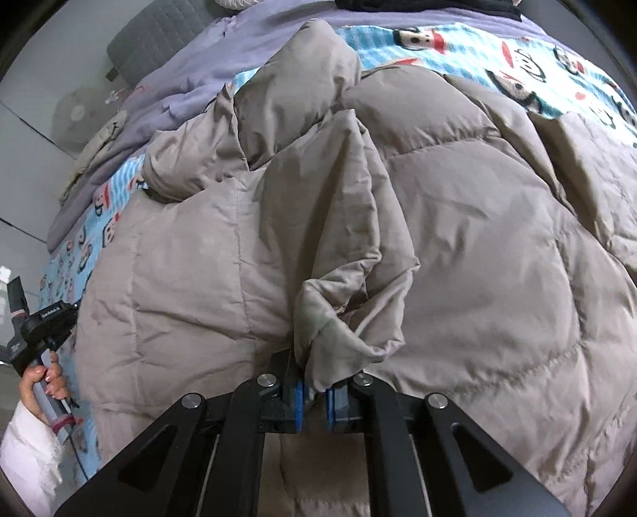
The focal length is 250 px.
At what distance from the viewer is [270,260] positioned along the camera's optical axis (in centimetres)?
11.3

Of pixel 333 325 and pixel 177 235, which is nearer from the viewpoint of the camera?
pixel 333 325

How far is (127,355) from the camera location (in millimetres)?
123

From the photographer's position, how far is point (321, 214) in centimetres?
10.2

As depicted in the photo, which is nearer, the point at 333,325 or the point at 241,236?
the point at 333,325

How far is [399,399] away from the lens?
0.07 metres

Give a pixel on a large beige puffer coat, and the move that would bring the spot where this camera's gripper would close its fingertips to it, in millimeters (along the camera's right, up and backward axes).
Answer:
(458, 247), offset (59, 46, 40)

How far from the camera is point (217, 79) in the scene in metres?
0.30

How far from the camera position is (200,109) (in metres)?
0.28

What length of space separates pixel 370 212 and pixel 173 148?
163 millimetres

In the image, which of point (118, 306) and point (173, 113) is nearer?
point (118, 306)

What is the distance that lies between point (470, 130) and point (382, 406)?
137mm

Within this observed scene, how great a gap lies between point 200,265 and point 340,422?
9.6 cm

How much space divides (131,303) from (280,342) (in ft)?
0.36

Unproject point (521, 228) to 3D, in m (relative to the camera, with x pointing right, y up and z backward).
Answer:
(0.092, 0.019, -0.078)

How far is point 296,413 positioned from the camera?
6.4 centimetres

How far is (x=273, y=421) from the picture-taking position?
6.2 centimetres

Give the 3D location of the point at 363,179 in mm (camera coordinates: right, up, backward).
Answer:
(20, 36, -92)

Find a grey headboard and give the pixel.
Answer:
[160, 32]
